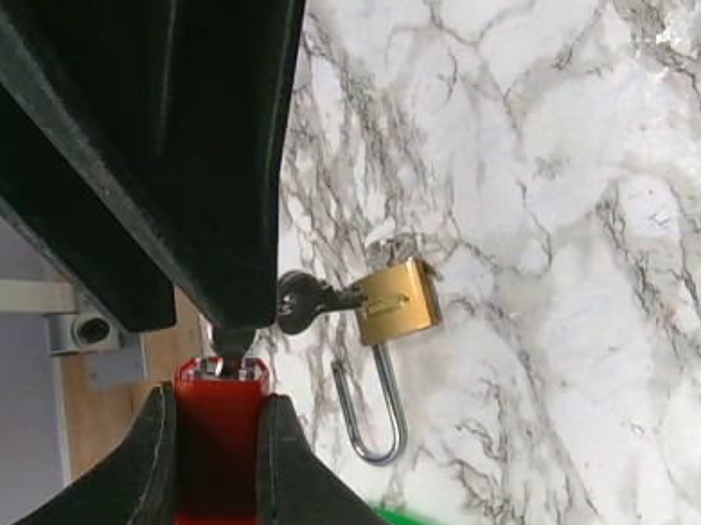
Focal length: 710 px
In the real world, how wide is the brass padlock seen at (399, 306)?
5.5cm
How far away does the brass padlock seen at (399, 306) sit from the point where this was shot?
46.1cm
